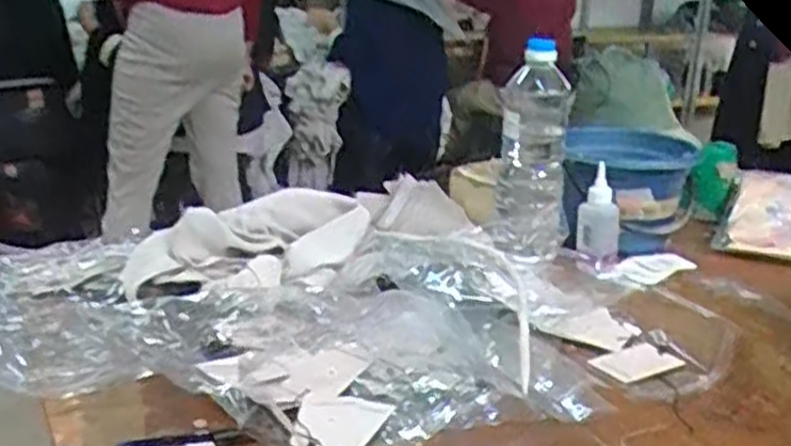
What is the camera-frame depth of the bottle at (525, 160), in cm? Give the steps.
Edges: (536, 35), (526, 259)
Physical size across the view ≈ 25.6 cm
Size in the image = √((536 - 526)² + (259 - 35)²) = 224 px
Focal length ≈ 830 px
Depth = focal length · physical size / size in the image = 830 · 25.6 / 224 = 94.9 cm
